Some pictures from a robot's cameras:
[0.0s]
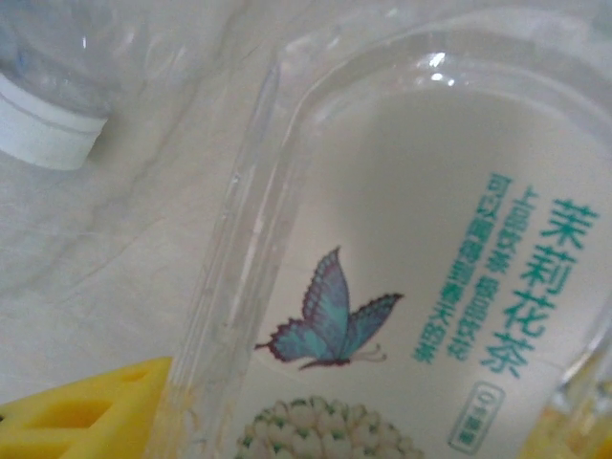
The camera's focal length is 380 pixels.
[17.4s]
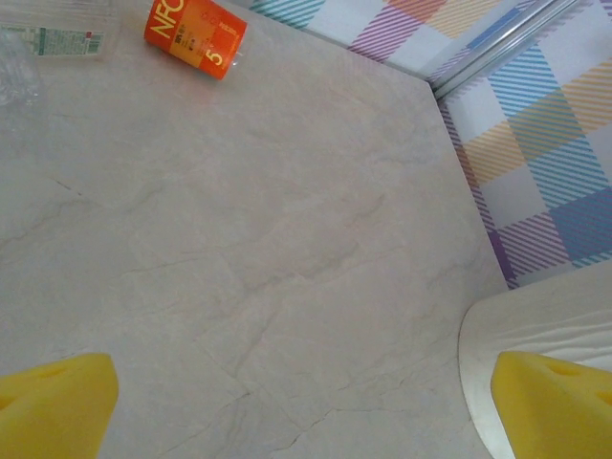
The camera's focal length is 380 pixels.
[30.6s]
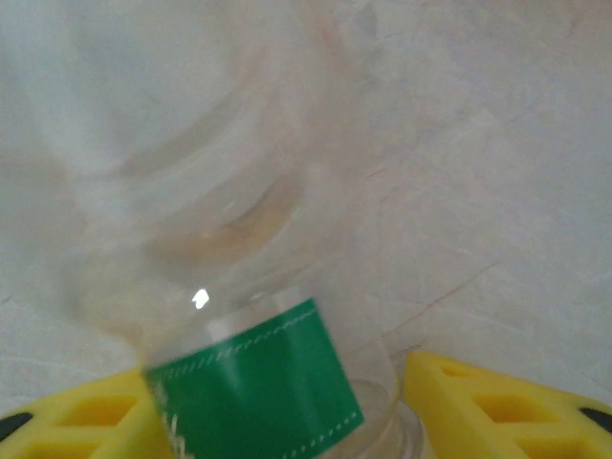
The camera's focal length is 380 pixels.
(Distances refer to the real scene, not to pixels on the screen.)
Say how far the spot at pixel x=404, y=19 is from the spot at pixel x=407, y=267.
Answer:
6.8 cm
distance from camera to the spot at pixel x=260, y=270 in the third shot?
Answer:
9.5 cm
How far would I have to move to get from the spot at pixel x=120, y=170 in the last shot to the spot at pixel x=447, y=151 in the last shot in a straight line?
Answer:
8.7 cm
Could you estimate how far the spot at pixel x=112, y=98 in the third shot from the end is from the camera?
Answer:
13.8 cm
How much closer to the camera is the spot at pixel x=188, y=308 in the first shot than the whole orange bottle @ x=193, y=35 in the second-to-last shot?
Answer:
18.5 cm
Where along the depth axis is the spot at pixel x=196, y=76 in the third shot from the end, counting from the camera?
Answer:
13.6 cm
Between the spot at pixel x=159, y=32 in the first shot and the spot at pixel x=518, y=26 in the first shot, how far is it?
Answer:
12.9 cm
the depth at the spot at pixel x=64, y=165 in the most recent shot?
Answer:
9.9 cm
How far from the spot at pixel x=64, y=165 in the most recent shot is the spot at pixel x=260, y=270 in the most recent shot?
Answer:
5.9 cm
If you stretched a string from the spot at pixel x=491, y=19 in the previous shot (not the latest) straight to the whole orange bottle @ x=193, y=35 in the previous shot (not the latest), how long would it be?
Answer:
51.8 cm
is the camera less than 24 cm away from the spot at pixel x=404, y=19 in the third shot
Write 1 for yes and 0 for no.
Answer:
1
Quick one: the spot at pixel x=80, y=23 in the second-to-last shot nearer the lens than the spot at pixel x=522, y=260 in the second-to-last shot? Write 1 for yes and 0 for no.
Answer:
1
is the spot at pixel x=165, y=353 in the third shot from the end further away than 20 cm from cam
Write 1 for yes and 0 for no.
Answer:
0
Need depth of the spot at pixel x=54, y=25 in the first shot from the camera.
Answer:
13.8 cm
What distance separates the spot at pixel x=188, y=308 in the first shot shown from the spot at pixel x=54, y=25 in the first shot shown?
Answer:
11.7 cm
